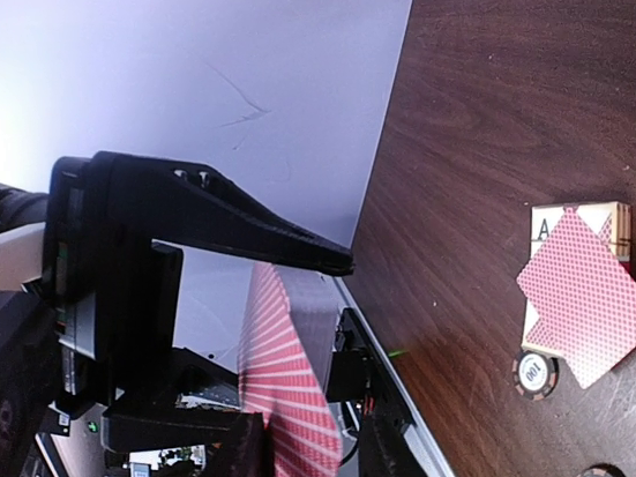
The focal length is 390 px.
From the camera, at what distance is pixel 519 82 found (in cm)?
25.9

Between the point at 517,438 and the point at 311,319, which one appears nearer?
the point at 311,319

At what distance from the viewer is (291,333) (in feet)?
0.29

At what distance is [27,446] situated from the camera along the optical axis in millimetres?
68

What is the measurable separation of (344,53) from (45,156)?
0.44 metres

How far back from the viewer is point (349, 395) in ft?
1.41

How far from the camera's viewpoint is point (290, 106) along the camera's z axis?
1.618ft

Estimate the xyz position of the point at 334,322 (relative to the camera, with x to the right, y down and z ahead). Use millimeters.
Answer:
(4, 20, 94)

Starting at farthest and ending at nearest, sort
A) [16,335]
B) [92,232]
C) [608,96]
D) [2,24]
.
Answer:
[2,24], [608,96], [92,232], [16,335]

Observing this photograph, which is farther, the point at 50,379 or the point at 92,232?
the point at 92,232

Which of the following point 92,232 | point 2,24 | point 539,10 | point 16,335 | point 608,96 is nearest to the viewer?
point 16,335

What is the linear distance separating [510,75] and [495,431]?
0.917 feet

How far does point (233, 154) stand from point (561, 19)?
419 mm

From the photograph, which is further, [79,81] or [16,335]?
[79,81]

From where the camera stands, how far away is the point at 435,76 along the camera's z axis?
36.8cm

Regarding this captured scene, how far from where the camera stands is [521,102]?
0.852 ft

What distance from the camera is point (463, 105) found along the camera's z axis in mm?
327

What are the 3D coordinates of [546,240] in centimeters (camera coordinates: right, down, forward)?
(14.2, 0.3, 21.6)

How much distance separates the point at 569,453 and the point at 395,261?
0.28m

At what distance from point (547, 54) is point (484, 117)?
82mm

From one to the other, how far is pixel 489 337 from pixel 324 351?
0.24 metres

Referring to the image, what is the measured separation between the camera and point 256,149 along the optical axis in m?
0.52

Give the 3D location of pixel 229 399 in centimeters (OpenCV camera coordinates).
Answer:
(-3.8, 7.0, 15.9)
